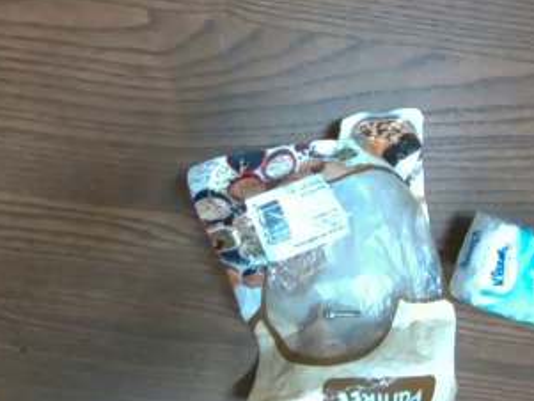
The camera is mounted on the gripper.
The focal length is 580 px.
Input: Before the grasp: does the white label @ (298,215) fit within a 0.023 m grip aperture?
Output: No
